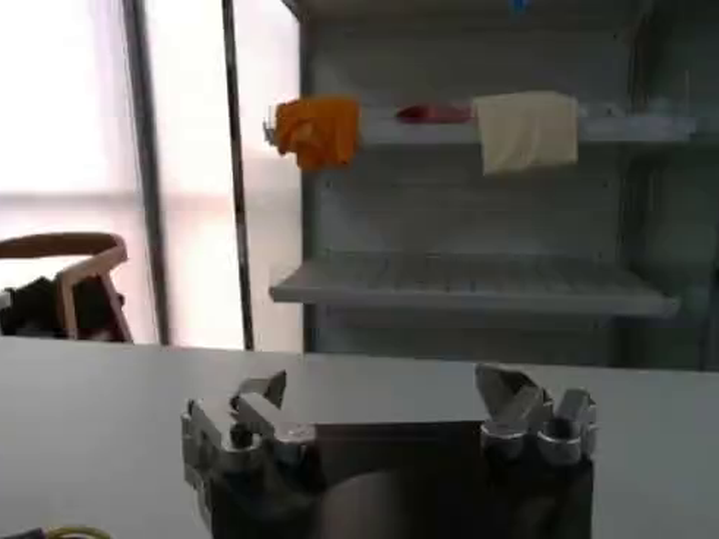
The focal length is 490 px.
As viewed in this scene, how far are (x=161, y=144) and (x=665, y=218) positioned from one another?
1.670m

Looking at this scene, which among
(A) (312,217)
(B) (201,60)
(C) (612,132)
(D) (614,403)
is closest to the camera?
(D) (614,403)

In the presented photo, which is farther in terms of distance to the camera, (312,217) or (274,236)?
(274,236)

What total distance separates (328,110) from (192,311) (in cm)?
116.7

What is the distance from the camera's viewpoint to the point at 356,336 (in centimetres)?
152.0

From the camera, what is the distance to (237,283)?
1.845m

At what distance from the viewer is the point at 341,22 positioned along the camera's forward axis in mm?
1372

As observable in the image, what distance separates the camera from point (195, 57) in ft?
5.608

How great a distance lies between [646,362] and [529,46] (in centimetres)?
94.5

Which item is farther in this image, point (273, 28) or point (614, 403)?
point (273, 28)

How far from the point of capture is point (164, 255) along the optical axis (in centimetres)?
190.4

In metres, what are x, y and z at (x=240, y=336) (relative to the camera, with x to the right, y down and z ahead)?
(-0.458, 0.258, 1.885)

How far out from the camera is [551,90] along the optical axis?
131.4cm

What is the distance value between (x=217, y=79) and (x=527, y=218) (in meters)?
1.149

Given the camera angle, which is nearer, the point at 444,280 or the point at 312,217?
the point at 444,280

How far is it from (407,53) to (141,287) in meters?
1.356

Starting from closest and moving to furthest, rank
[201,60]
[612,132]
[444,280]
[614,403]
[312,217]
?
[614,403]
[612,132]
[444,280]
[312,217]
[201,60]

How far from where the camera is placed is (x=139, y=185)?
1859 millimetres

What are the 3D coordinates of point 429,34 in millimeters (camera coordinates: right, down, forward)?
(195, -650, 1346)

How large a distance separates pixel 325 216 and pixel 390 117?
387 millimetres

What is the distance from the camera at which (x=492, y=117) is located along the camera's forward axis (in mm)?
995

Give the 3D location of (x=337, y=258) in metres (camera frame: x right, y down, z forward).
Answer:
(-0.063, -0.031, 1.425)

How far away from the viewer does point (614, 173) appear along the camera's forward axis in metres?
1.305
